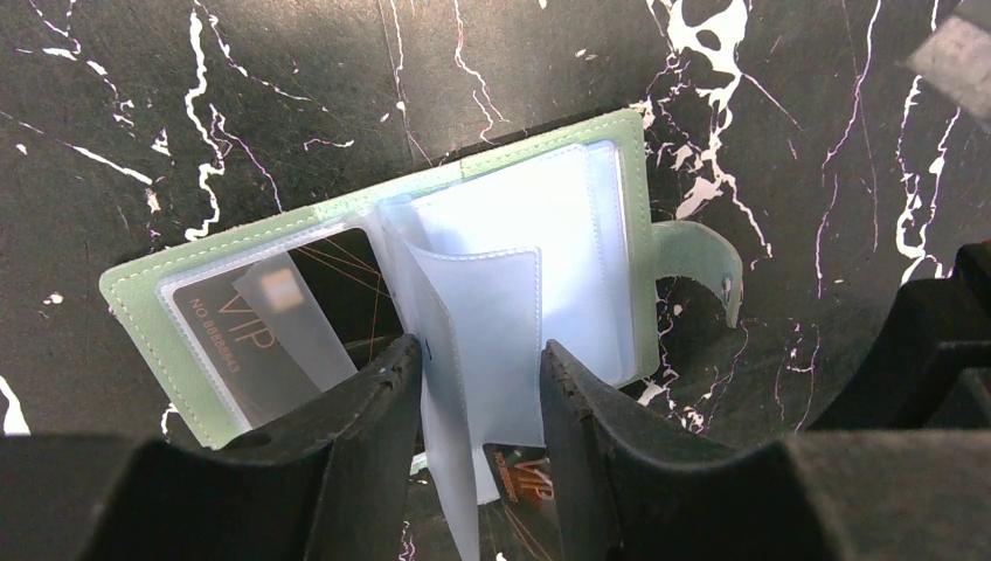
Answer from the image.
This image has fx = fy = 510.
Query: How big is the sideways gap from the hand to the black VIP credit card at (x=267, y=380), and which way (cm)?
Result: 6.8 cm left
